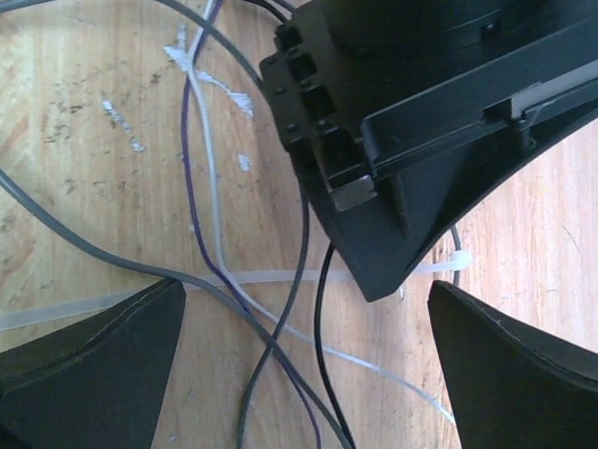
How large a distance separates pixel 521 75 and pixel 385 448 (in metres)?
0.193

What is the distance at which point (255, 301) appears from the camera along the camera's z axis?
0.177 metres

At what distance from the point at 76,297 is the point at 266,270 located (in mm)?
70

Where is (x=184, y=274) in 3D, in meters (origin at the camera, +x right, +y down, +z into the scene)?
(-0.040, 0.018, 0.159)

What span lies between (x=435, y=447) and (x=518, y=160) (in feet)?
0.613

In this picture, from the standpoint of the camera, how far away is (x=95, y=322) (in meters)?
0.101

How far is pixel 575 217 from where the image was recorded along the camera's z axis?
382 millimetres

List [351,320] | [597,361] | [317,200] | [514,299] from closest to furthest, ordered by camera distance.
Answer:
1. [597,361]
2. [317,200]
3. [351,320]
4. [514,299]

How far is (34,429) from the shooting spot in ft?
0.230

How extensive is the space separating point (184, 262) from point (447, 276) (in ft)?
0.533

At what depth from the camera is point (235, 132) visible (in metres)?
0.176

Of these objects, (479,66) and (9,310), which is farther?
(9,310)

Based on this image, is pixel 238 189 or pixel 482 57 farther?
pixel 238 189

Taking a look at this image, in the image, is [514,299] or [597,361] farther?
[514,299]

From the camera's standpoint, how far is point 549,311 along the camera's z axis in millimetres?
341

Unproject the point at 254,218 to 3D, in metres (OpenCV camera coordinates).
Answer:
(-0.017, -0.002, 0.179)

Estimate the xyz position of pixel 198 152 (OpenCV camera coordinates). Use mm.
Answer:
(-37, -26, 166)

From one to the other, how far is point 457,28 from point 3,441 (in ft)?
0.346

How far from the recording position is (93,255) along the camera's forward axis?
141 mm

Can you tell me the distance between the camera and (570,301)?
0.367 metres

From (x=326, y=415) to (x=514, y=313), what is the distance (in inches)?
7.09

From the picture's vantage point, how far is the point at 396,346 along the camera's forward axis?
22.7 centimetres

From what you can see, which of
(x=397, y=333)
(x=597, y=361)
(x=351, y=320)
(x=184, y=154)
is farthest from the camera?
(x=397, y=333)
